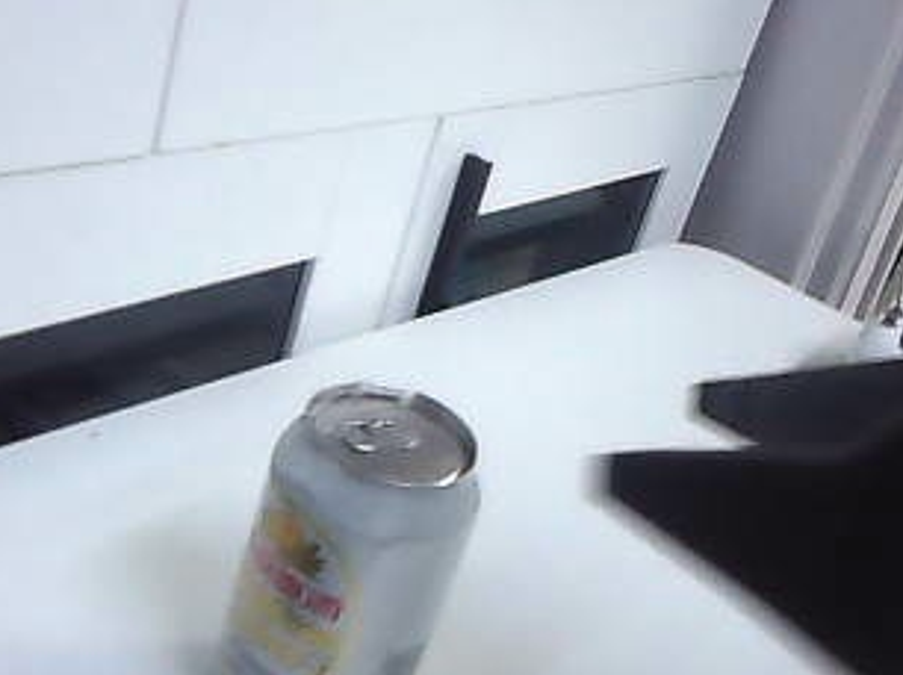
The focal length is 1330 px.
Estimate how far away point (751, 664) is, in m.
0.561
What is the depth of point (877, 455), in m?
0.249
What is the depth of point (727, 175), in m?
1.059
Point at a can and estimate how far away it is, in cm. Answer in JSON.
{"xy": [370, 502], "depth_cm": 38.7}
